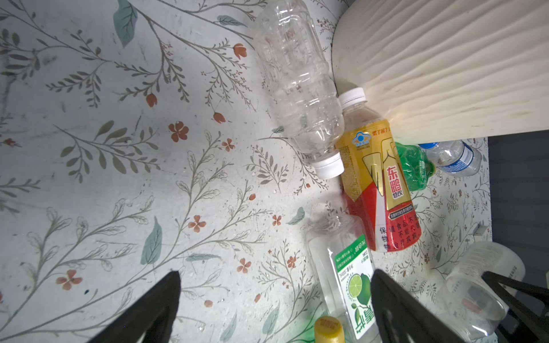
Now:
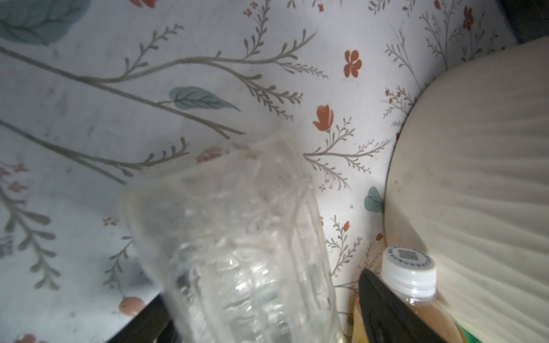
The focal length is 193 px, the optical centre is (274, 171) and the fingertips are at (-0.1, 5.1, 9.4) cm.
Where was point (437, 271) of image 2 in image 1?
[364, 89]
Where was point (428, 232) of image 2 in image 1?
[356, 76]
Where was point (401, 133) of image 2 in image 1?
[332, 43]
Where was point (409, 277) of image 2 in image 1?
[351, 94]
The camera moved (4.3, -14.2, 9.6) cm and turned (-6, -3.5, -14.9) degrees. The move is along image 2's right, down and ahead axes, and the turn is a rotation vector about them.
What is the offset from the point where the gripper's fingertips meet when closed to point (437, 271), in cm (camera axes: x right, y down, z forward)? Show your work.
Same point in image 1: (364, 89)
Lens distortion: small, but non-square pixels can throw off triangulation
Depth ≈ 13.0 cm
Right of the camera ≈ 11.0 cm
Down from the camera ≈ 6.3 cm
Offset = (right, down, depth) - fingertips = (11.0, 6.3, 13.0) - (-0.1, 5.1, 9.4) = (11.1, 1.2, 3.6) cm
Between the fingers? no
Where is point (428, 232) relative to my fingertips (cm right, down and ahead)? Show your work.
Same point in image 1: (356, 76)
Lens distortion: small, but non-square pixels can throw off triangulation
Depth ≈ 12.9 cm
Right of the camera ≈ 10.3 cm
Down from the camera ≈ 3.8 cm
Offset = (right, down, depth) - fingertips = (10.3, 3.8, 12.9) - (-0.1, 5.1, 9.4) = (10.4, -1.3, 3.5) cm
Between the fingers? no
